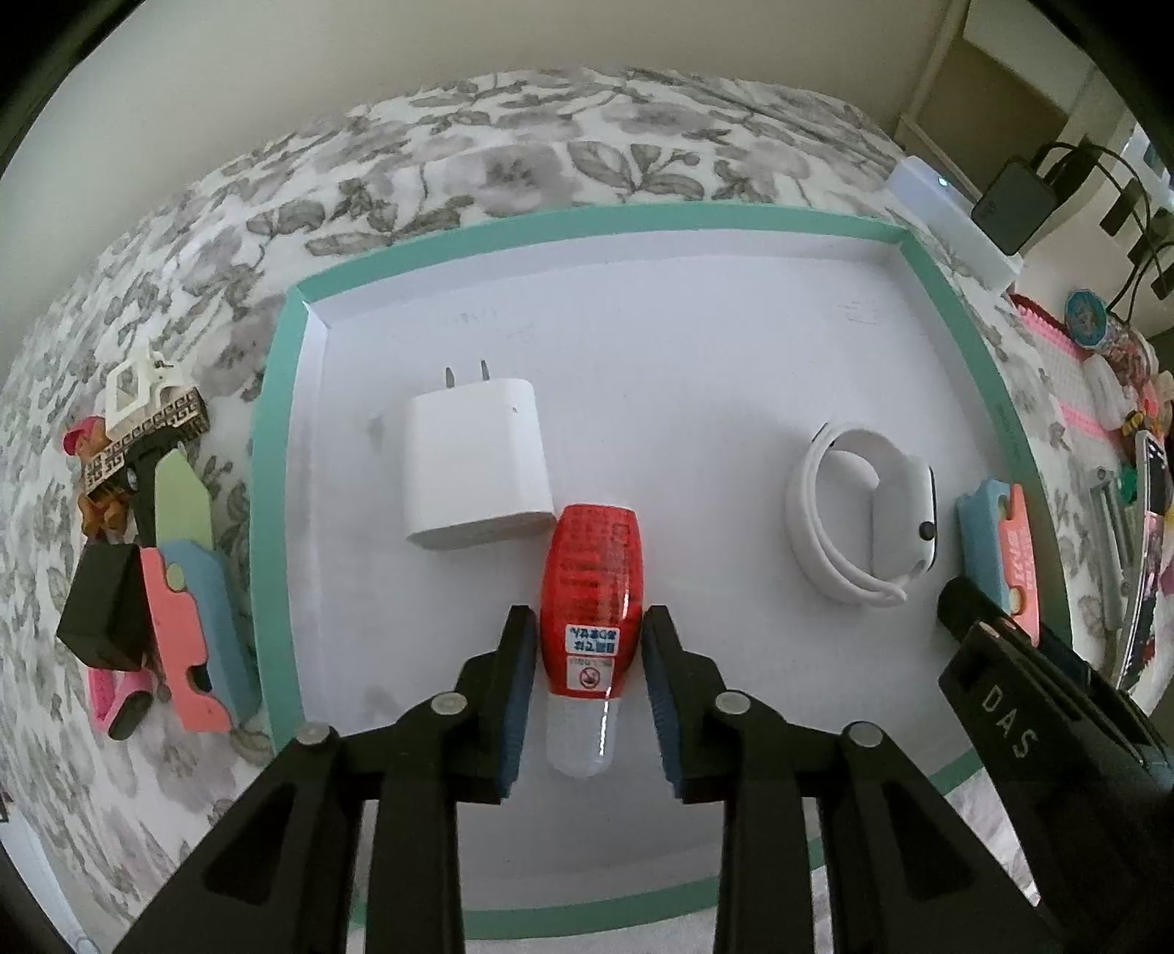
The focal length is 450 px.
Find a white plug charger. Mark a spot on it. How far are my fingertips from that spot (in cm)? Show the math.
Where the fingertips would meet: pixel (584, 622), depth ≈ 13.1 cm
White plug charger: pixel (477, 470), depth ≈ 11.8 cm
Forward = object depth - fingertip depth = 11.8 - 13.1 = -1.3 cm
Right of the fingertips ≈ -2.9 cm
Down from the fingertips ≈ -4.4 cm
Straight-line distance = √(forward² + right² + down²) = √((-1.3)² + (-2.9)² + (-4.4)²) = 5.4 cm
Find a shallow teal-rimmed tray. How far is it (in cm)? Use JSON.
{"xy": [271, 470], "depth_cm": 12.5}
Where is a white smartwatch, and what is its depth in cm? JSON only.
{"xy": [866, 514], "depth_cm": 14.3}
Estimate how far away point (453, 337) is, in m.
0.162
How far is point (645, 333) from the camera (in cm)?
16.2
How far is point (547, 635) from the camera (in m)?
0.112
